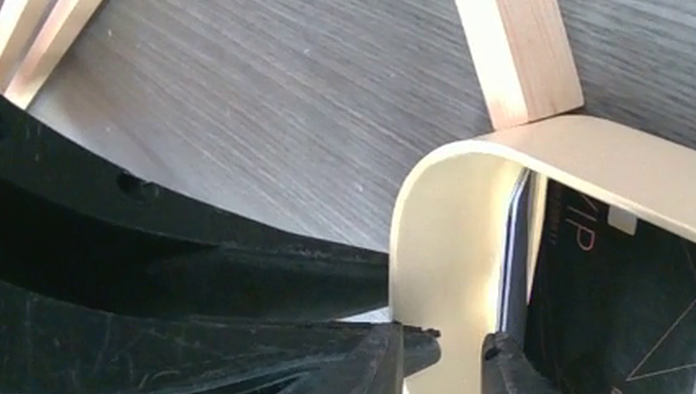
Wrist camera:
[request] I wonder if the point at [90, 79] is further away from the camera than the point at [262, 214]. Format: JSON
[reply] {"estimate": true}
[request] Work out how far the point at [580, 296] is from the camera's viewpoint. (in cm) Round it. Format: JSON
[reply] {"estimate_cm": 17}
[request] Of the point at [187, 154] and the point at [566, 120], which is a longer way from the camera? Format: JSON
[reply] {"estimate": "point at [187, 154]"}
